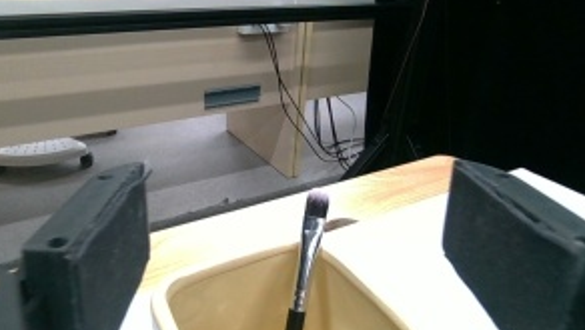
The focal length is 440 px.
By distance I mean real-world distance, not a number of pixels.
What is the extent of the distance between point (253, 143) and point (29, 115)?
3.287 ft

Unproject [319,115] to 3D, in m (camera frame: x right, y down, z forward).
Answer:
(0.113, -0.218, 1.917)

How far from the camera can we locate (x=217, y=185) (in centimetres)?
171.8

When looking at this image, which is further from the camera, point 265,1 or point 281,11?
point 265,1

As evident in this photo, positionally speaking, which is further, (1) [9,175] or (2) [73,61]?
(1) [9,175]

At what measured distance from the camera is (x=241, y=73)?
4.858 feet

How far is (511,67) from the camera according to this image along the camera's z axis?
1.364m

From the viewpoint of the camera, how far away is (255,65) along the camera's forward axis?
149.3 cm

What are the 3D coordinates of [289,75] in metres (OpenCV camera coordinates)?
(-0.015, -0.328, 1.588)

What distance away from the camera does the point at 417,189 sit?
51.6 cm

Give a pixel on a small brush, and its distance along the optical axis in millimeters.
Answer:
(299,295), 183 millimeters

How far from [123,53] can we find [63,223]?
4.229ft

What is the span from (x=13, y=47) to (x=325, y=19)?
831mm

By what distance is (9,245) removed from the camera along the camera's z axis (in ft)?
4.204

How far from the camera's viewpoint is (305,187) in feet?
5.721

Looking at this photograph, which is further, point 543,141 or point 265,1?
point 543,141

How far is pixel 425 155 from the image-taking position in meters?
1.570

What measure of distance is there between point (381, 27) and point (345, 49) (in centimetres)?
34.4
